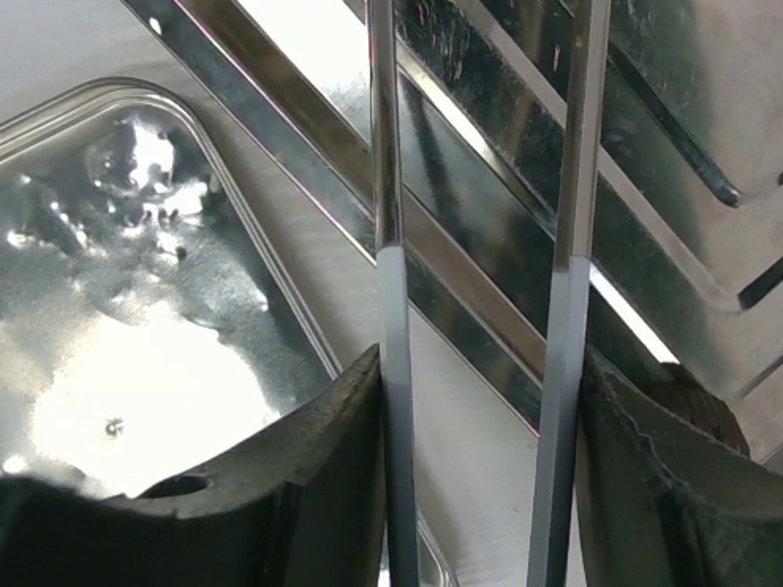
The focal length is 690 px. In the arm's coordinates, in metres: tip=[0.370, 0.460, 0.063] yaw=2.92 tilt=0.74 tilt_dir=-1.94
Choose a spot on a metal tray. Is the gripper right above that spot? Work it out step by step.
Metal tray: at (79, 340)
Going straight down, the gripper lands at: (463, 317)
Offset right in the picture ≈ -0.104 m
Offset up in the picture ≈ -0.005 m
Picture right, in the arm's axes = (cos(yaw), sin(yaw)) = (cos(2.92), sin(2.92)) = (-0.976, 0.220)
Picture up, in the arm's axes = (-sin(yaw), cos(yaw)) = (-0.220, -0.976)
Move = offset right * picture right + offset up * picture up = -0.104 * (-0.976, 0.220) + (-0.005) * (-0.220, -0.976) = (0.103, -0.018) m
Goal = tip + move = (0.370, 0.460) + (0.103, -0.018) = (0.473, 0.442) m
Length of the move = sqrt(0.103^2 + (-0.018)^2) = 0.105 m
Lined up (within 0.02 m)? 0.105 >= 0.02, so no
